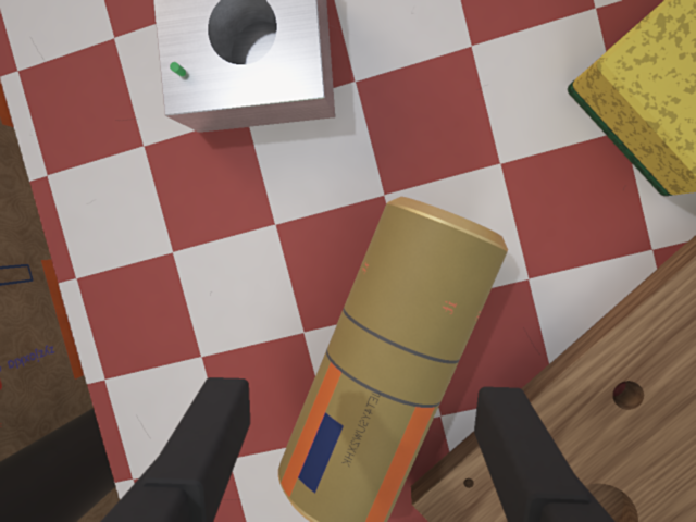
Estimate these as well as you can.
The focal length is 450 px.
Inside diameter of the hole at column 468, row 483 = 0.2 in
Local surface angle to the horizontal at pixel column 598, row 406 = 0 degrees
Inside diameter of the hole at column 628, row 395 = 0.5 in
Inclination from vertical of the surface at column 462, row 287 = 62 degrees
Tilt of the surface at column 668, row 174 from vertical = 0 degrees
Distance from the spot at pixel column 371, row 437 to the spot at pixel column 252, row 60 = 6.9 in
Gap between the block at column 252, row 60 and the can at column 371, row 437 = 1.9 in
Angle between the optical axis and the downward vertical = 7 degrees
